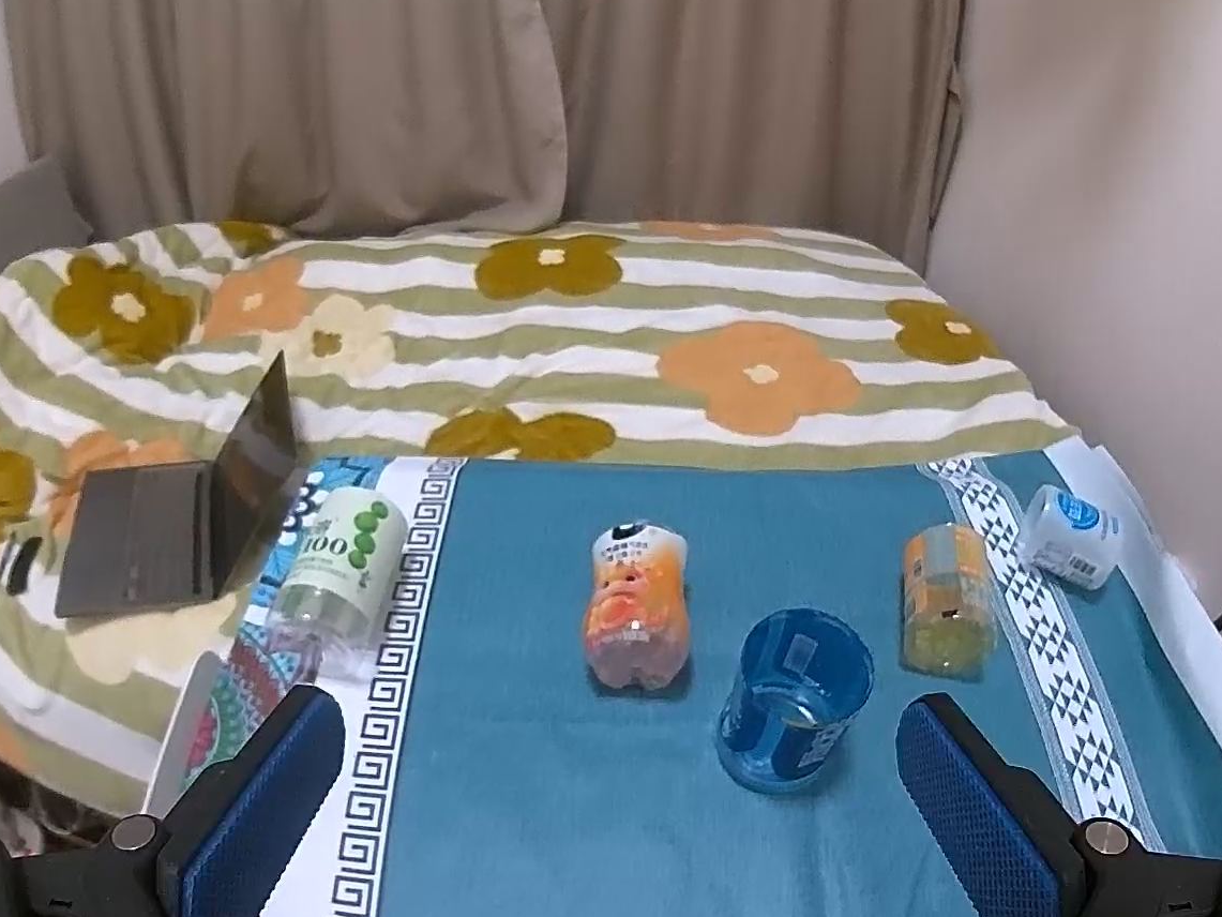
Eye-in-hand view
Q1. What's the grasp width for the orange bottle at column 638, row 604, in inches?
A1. About 2.1 in.

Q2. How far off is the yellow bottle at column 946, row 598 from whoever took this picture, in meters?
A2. About 0.354 m.

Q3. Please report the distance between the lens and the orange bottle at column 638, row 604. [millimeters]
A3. About 345 mm.

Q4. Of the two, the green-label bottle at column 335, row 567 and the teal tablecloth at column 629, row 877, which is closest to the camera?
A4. The teal tablecloth.

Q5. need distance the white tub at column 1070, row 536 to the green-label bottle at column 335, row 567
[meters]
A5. About 0.491 m.

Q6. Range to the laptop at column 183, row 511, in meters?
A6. About 0.722 m.

